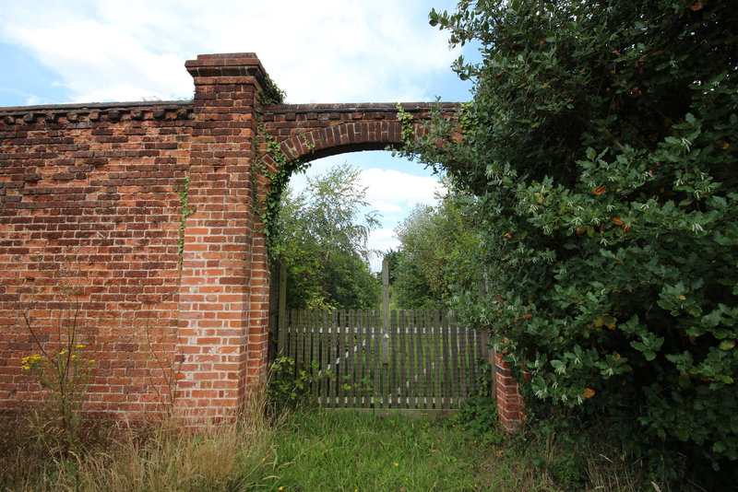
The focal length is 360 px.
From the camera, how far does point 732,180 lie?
1.90m

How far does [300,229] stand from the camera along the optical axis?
8023 millimetres

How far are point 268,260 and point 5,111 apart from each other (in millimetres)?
3749

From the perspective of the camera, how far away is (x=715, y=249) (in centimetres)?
171

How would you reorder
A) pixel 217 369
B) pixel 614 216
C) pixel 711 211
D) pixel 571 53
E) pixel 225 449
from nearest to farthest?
pixel 711 211
pixel 614 216
pixel 571 53
pixel 225 449
pixel 217 369

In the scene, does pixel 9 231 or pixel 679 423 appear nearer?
pixel 679 423

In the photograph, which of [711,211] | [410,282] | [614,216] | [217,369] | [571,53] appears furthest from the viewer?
[410,282]

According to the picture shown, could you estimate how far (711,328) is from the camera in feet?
5.69

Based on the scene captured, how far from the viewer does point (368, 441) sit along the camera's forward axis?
392 centimetres

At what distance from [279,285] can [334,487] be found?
2674mm

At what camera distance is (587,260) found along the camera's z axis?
2197 mm

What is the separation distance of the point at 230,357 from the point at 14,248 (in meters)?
2.99

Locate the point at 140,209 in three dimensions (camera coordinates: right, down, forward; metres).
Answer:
(-2.70, -0.43, 4.21)

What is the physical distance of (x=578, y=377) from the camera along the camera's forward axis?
2.21m

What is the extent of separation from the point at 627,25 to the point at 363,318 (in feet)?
13.8

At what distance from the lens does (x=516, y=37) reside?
8.70ft

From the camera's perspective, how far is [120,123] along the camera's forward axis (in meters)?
4.32

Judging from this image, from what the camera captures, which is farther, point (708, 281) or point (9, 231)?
point (9, 231)

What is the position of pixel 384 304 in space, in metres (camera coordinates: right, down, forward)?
(0.28, 1.09, 6.62)

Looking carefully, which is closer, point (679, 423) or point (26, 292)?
point (679, 423)

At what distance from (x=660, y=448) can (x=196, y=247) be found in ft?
14.7

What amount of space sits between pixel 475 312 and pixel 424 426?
2.41 meters

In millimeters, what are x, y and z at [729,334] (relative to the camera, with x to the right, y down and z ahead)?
(1685, 416, 1667)
